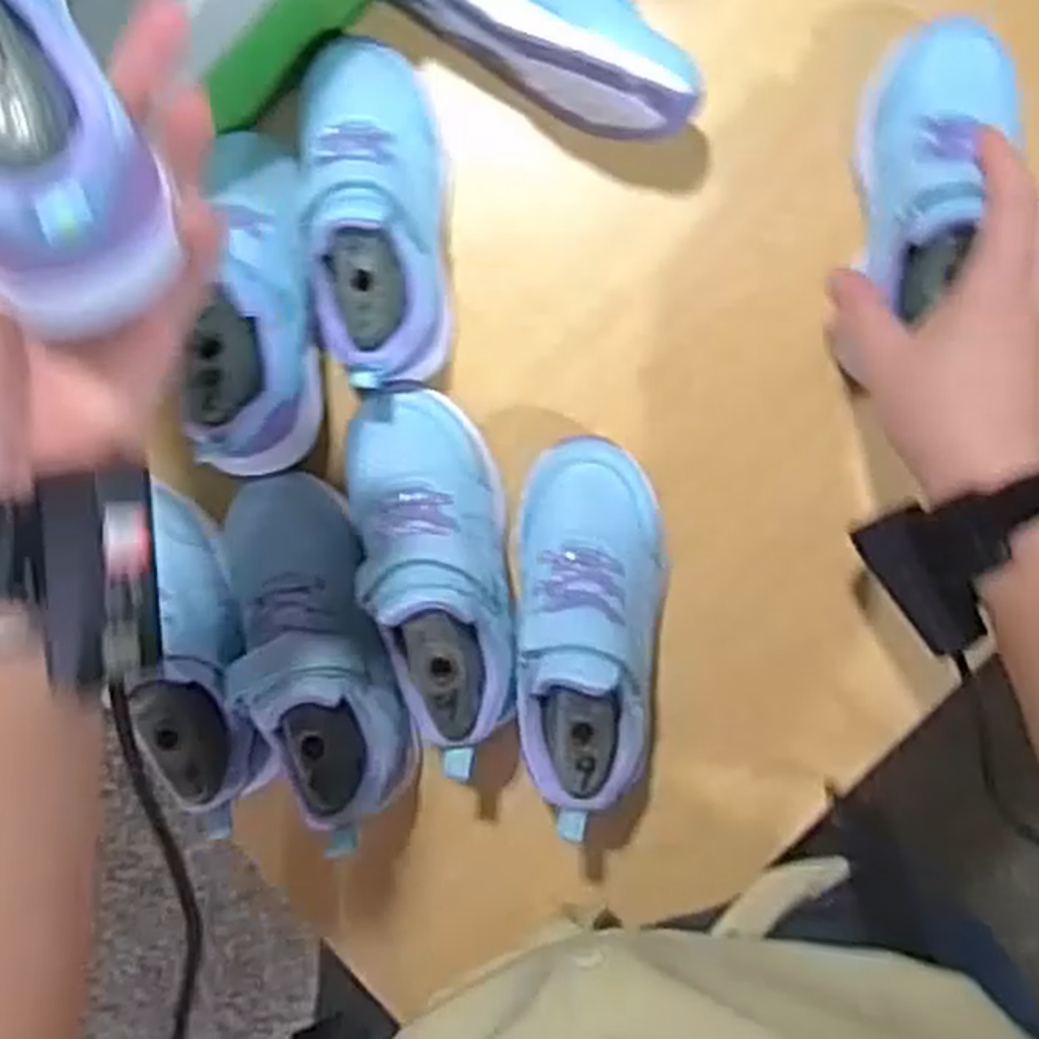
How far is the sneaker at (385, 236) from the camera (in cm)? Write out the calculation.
Edges: (361, 38), (391, 388)
Actual size parallel to the image plane ≈ 17.9 cm
Apparent size = sqrt((391 - 361)^2 + (388 - 38)^2) = 351 px
Focal length ≈ 1110 px
Distance = focal length * actual size / apparent size = 1110 * 17.9 / 351 = 56.6 cm
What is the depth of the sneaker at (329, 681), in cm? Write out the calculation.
Edges: (251, 484), (356, 843)
Actual size parallel to the image plane ≈ 18.9 cm
Apparent size = sqrt((356 - 251)^2 + (843 - 484)^2) = 374 px
Distance = focal length * actual size / apparent size = 1110 * 18.9 / 374 = 56.1 cm
